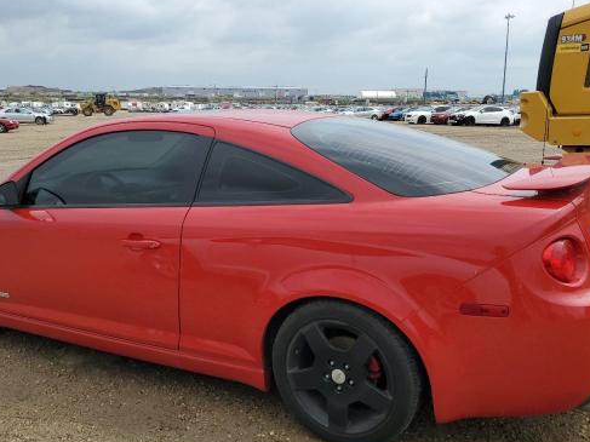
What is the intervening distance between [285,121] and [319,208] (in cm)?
71

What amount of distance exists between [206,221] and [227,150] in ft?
1.23

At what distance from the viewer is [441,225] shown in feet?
7.66

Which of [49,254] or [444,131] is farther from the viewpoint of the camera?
[444,131]

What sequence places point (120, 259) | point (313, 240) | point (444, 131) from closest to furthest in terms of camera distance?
point (313, 240), point (120, 259), point (444, 131)

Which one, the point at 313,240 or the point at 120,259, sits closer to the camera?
the point at 313,240

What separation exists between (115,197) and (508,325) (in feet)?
6.73

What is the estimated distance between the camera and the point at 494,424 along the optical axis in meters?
2.85

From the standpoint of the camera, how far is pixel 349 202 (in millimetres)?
2539

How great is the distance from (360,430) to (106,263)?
5.04 ft

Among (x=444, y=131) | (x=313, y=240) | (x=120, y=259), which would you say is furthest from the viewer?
(x=444, y=131)

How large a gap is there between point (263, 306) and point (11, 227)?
1.74 metres

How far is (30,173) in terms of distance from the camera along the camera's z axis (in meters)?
3.41

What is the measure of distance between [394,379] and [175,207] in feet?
4.37

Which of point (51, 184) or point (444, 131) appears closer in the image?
point (51, 184)

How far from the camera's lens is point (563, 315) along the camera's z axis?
2.19 meters

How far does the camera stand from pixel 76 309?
3.24m

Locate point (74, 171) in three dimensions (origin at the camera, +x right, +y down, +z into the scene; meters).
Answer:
(-1.27, -0.29, 3.32)

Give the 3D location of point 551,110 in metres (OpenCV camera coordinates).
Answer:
(3.08, -1.32, 7.21)

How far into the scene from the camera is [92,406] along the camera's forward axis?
9.97ft

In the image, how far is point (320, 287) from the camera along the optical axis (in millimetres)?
2469

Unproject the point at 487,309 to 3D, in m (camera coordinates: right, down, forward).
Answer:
(0.73, 0.34, 2.24)

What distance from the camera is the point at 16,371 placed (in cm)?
344
